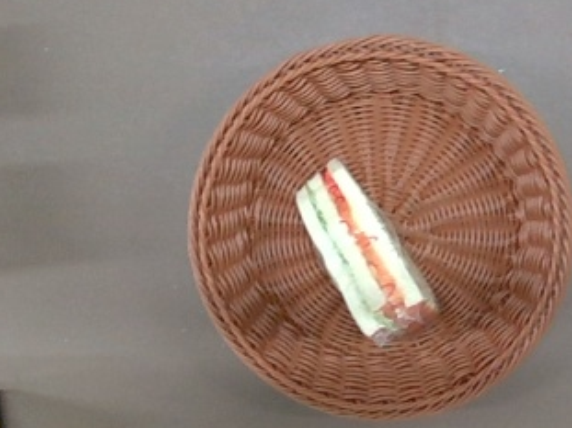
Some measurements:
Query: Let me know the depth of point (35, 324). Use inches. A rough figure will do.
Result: 26 in.
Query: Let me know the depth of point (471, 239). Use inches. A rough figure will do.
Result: 22 in.
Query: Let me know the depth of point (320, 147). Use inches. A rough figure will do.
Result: 23 in.
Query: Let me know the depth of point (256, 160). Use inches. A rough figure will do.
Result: 23 in.
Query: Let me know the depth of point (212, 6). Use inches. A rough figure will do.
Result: 24 in.
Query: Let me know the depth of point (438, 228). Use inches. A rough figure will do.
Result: 23 in.
